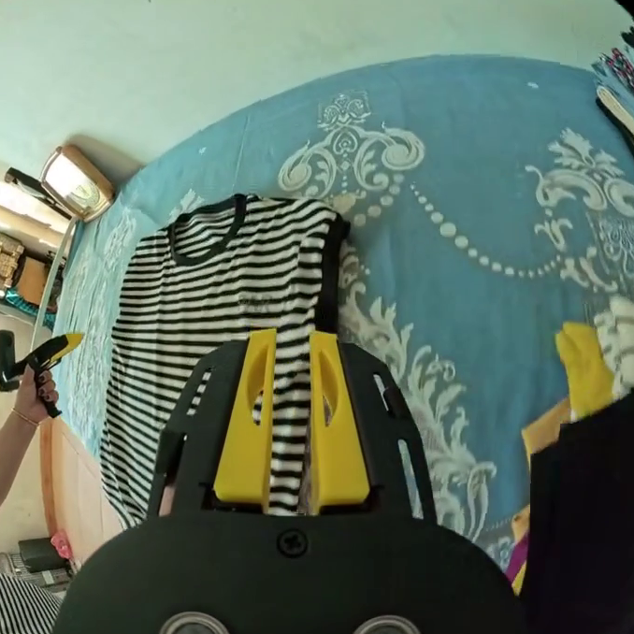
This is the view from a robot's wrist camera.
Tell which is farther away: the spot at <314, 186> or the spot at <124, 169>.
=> the spot at <124, 169>
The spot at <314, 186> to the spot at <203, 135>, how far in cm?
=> ~54.7 centimetres
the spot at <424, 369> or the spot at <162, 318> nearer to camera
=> the spot at <424, 369>
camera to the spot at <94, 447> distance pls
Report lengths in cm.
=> ~49.9 centimetres
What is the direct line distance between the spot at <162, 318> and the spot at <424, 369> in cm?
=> ~48.0 centimetres
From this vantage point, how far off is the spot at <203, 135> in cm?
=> ~66.0 centimetres
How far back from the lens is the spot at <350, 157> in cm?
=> ~40.2 centimetres
